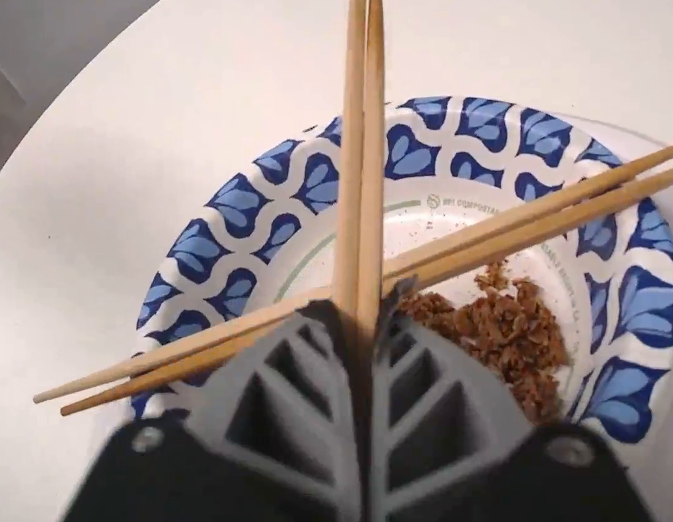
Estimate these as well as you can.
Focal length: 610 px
Distance of the surface at <16, 308> from the lens? (in centimeters) Just the number.
35.1
Find the depth of the surface at <462, 67>. (in centimeters) Just the number.
34.9
Where along the depth axis is the surface at <576, 258>, counting from the camera? (in centimeters) Just the number.
20.6
